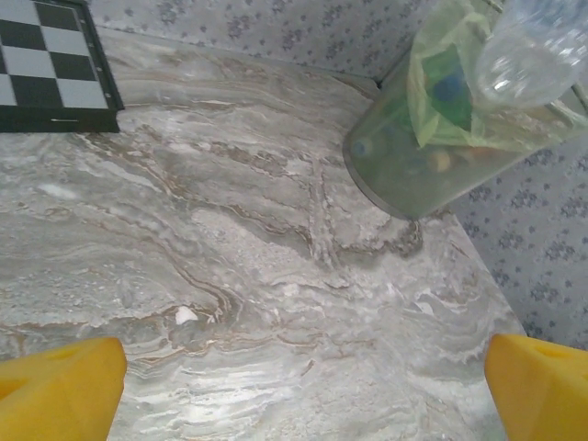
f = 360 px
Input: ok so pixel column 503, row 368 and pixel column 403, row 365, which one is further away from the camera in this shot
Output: pixel column 403, row 365
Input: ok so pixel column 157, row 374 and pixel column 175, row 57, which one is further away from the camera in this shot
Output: pixel column 175, row 57
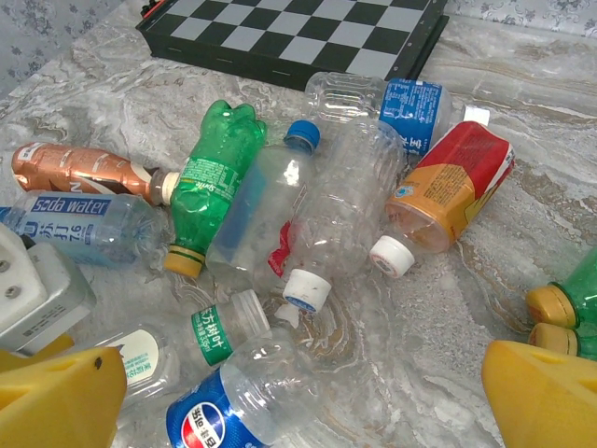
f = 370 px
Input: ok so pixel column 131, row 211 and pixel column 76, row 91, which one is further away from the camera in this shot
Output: pixel column 76, row 91
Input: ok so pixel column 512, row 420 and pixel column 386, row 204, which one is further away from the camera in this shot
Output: pixel column 386, row 204
